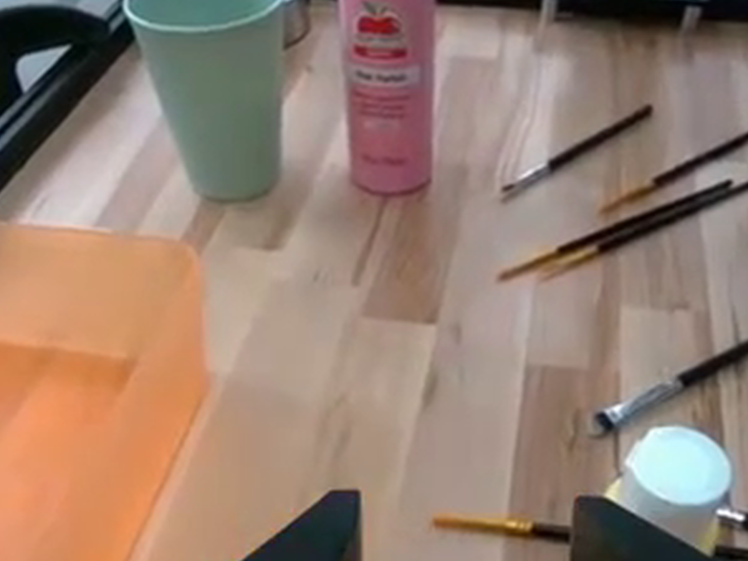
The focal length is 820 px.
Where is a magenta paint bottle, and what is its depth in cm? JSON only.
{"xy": [400, 122], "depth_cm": 44.4}
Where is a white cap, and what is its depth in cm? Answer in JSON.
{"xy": [675, 483], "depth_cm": 21.4}
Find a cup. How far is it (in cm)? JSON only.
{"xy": [208, 72], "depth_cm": 41.0}
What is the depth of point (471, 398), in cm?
37.1
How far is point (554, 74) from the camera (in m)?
0.576
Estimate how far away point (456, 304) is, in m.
0.413
